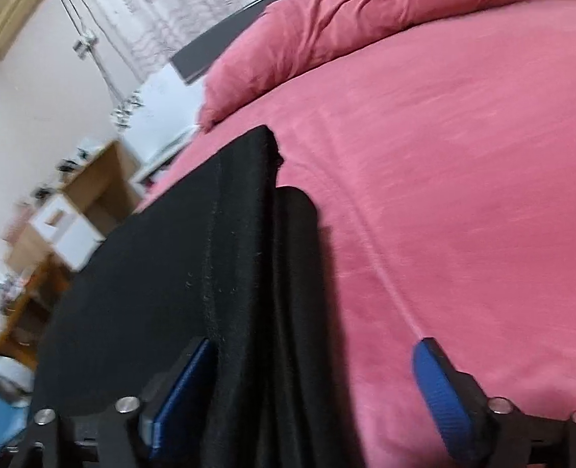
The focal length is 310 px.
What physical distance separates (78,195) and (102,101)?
657 mm

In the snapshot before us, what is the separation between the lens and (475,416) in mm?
60

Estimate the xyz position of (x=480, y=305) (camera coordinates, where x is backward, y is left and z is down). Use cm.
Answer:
(-11.6, -8.5, 3.1)

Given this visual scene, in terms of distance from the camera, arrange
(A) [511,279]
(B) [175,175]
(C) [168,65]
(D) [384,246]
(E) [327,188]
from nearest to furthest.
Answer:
(A) [511,279], (D) [384,246], (E) [327,188], (B) [175,175], (C) [168,65]

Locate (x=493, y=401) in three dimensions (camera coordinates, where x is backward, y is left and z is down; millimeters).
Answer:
(-64, -57, 47)

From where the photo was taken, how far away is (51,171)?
1.621 metres

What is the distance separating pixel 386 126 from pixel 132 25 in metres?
1.856

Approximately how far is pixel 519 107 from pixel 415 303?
207 millimetres

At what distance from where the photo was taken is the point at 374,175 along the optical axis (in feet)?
0.769

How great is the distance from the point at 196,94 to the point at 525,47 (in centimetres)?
162.5

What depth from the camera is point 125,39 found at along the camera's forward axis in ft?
4.658

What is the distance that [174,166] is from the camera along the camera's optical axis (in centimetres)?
86.7

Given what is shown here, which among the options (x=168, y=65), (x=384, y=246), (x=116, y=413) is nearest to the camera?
(x=116, y=413)

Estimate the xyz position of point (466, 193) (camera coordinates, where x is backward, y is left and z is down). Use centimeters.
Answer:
(-16.8, -10.8, -2.6)

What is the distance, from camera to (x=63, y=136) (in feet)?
5.712

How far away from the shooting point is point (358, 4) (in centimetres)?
74.0

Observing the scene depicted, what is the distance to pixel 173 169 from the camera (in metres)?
0.826

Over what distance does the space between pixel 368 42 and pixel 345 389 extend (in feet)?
3.060

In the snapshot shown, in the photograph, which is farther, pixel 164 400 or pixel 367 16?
pixel 367 16

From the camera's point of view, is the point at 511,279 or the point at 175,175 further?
the point at 175,175

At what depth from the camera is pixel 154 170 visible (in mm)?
1645

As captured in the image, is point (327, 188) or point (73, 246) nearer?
point (327, 188)

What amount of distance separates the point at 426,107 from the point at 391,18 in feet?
2.280
